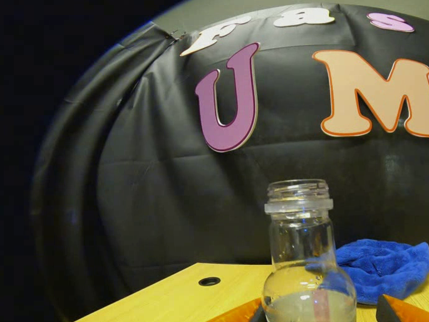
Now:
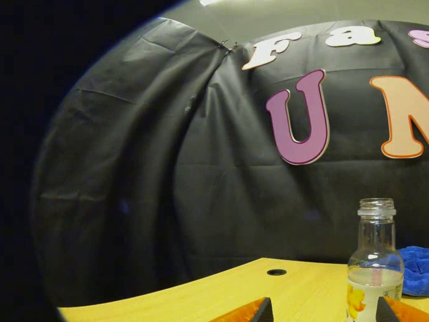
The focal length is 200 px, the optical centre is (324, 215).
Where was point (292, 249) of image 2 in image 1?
[228, 250]
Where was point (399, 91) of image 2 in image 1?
[346, 65]
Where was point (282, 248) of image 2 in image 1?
[218, 250]
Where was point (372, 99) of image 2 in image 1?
[314, 74]
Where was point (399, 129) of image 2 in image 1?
[343, 104]
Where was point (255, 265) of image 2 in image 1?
[187, 273]
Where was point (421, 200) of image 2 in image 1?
[369, 185]
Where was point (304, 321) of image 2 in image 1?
out of view
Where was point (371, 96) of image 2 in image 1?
[312, 71]
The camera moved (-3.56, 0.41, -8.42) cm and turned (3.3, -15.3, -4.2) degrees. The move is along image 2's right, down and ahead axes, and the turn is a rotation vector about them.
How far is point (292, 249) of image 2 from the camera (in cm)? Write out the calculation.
Match in image 1: (228, 250)
Lens distortion: too large to triangulate
Depth by eye ≈ 61.3 cm
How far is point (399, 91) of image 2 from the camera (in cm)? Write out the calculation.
Match in image 1: (346, 65)
Lens distortion: too large to triangulate
Depth by eye ≈ 46.6 cm
